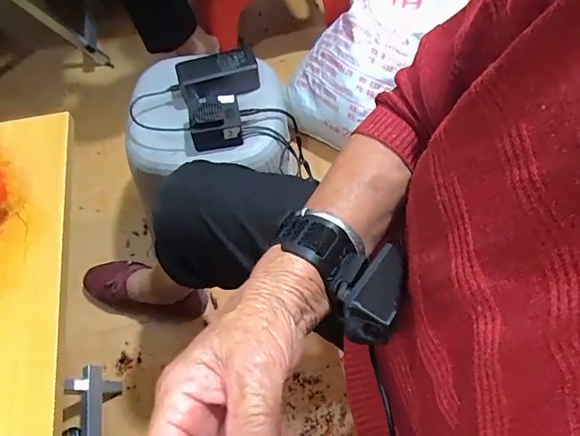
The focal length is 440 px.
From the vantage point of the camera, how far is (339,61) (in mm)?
885

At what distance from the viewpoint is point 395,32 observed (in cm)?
89.8

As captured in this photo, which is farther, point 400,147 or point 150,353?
point 150,353

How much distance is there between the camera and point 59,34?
1026 mm

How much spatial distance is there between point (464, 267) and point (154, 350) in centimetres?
70.2

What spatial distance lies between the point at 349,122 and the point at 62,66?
718 millimetres

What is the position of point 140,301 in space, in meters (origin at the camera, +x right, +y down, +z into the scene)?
(-0.270, 0.150, 0.785)

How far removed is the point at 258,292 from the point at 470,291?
0.11 meters

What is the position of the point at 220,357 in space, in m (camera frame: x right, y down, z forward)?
(-0.035, 0.070, 0.220)

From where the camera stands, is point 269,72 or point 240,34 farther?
point 240,34

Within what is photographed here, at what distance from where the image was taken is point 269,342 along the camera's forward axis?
8.78 inches

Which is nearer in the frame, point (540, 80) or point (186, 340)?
point (540, 80)

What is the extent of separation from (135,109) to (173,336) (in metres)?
0.42

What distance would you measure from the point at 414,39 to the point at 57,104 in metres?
0.90

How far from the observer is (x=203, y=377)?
217 mm

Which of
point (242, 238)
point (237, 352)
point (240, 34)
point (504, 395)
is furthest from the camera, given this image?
point (240, 34)

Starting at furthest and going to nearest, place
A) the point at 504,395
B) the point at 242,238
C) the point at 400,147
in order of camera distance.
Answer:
1. the point at 242,238
2. the point at 400,147
3. the point at 504,395

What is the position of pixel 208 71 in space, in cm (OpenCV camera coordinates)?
(-12.9, -23.0, 68.6)

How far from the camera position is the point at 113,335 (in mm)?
821

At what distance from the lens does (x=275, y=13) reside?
1157 mm

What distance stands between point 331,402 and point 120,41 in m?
0.98

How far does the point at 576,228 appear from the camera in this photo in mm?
178

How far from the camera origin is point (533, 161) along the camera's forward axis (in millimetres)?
196
